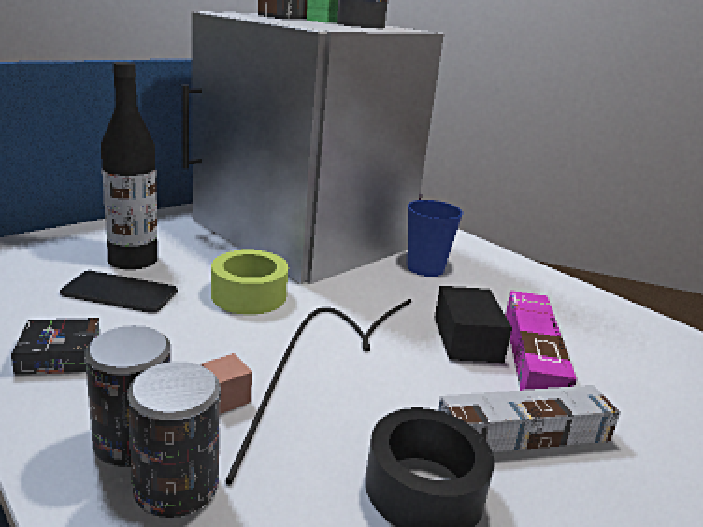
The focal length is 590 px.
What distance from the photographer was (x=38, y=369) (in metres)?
0.642

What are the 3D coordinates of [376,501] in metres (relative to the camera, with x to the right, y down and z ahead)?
(0.021, 0.207, 0.534)

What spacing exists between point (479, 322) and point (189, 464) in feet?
1.325

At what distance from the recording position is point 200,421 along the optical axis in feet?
1.538

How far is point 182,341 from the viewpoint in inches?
28.89

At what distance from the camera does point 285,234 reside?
2.944ft

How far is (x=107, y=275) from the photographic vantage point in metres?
0.846

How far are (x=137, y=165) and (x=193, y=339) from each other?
0.889ft

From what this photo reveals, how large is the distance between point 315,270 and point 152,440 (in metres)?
0.468

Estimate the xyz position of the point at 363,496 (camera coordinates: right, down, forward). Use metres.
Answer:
(0.010, 0.208, 0.549)

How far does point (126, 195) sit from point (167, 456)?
0.479 metres

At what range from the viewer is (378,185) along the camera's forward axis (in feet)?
3.071

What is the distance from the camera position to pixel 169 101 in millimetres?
1087

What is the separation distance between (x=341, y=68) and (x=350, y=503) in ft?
1.754

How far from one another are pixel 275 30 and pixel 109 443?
0.567 m

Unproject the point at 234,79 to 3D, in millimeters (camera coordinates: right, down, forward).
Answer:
(-180, -285, 893)

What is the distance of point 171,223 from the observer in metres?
1.064

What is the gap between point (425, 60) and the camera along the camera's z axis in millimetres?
905
